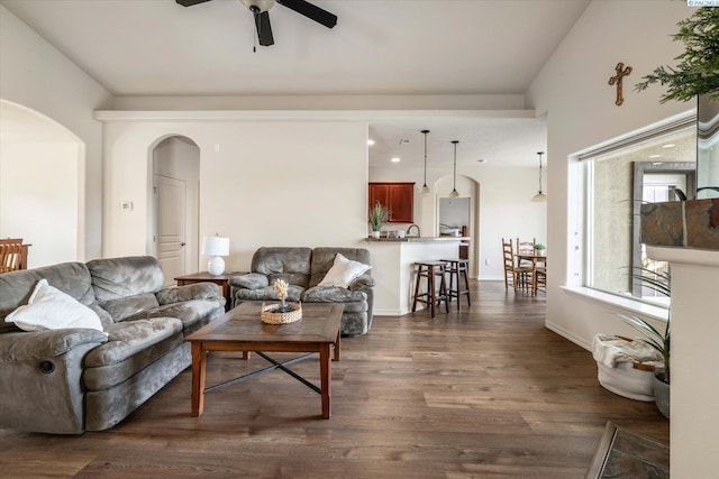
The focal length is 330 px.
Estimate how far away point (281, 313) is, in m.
2.355
